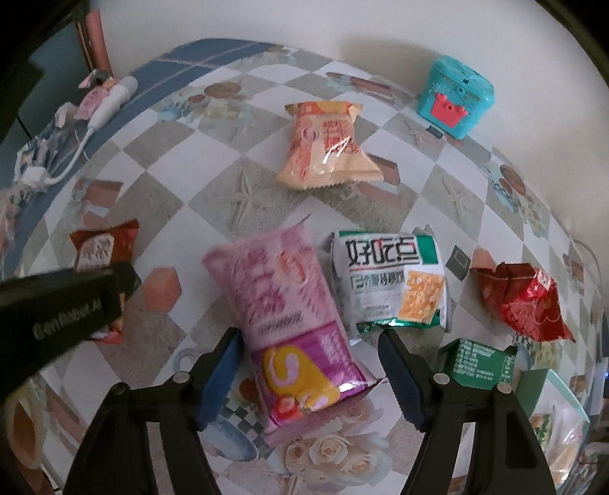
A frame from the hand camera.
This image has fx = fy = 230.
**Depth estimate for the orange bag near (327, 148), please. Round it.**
~13 cm

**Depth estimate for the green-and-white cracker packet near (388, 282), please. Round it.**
~11 cm

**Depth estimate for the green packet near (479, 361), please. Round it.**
~11 cm

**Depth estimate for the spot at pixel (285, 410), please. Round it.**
~9 cm

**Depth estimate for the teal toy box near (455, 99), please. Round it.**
~17 cm

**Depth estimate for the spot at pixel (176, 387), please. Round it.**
~6 cm

